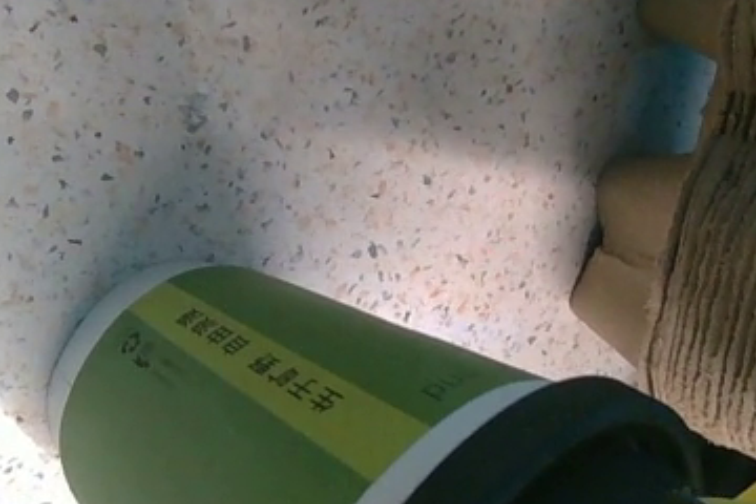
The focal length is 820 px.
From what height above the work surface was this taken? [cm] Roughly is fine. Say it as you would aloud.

sixteen centimetres

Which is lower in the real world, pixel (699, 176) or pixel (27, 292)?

pixel (27, 292)

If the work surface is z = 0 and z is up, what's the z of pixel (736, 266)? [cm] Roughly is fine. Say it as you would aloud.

six centimetres

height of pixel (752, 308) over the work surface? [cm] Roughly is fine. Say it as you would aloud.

seven centimetres

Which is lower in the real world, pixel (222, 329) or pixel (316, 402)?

pixel (222, 329)

